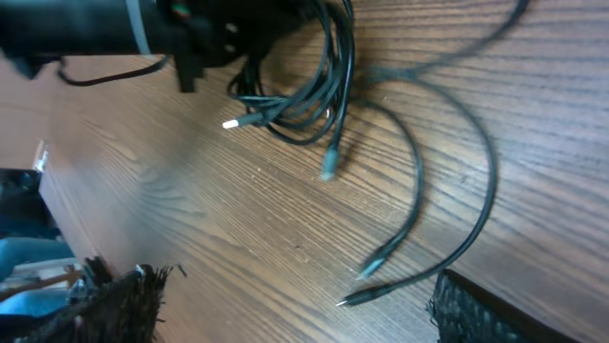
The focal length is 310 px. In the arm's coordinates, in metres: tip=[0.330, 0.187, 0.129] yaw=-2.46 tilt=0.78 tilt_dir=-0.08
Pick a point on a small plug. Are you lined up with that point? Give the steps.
Small plug: pixel (371, 293)
Where the gripper would land, going straight down: (422, 235)
Gap right in the image ≈ -0.037 m
Gap up in the image ≈ -0.046 m
Image right, in the arm's axes = (cos(yaw), sin(yaw)) = (cos(-2.46), sin(-2.46)) = (-0.777, -0.630)
Image up, in the arm's axes = (-sin(yaw), cos(yaw)) = (0.630, -0.777)
Move = gap right × image right + gap up × image up = -0.037 × (-0.777, -0.630) + (-0.046) × (0.630, -0.777) = (0.000, 0.059) m
Goal = tip + move = (0.330, 0.187) + (0.000, 0.059) = (0.330, 0.246) m
Distance to move = √(0.000² + 0.059²) = 0.059 m
Lined up (within 0.02 m)? 0.059 ≥ 0.02, so no
